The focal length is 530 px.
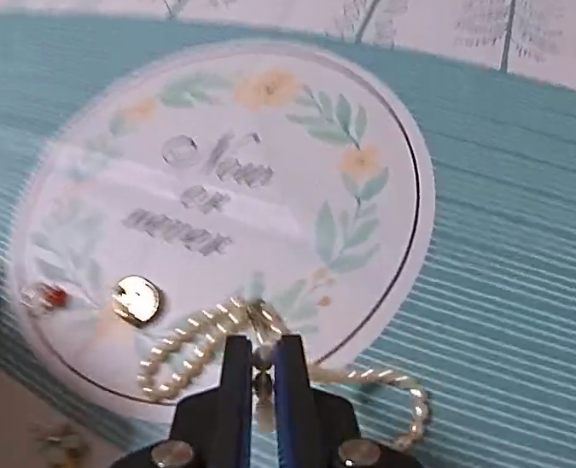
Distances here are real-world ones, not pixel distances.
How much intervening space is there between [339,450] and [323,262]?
0.426 ft

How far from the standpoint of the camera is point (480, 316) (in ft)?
0.602

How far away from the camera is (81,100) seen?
0.940ft

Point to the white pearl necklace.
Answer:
[191, 353]

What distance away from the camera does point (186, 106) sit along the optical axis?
265 millimetres

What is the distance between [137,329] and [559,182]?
18.9cm

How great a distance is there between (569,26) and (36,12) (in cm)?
38.8

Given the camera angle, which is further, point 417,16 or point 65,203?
point 417,16

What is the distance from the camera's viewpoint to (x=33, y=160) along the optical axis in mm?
269

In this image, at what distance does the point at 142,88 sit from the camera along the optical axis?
281 mm

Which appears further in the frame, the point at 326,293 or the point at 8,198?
the point at 8,198

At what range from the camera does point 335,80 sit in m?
0.257

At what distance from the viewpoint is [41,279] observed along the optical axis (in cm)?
22.5

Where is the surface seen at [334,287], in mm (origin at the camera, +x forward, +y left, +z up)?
(201, -18, -21)

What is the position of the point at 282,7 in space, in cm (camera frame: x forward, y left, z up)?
(29.7, 0.3, 13.7)

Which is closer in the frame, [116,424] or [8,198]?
[116,424]

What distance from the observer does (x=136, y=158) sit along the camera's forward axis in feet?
0.829

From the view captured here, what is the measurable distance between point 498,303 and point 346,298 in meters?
0.058
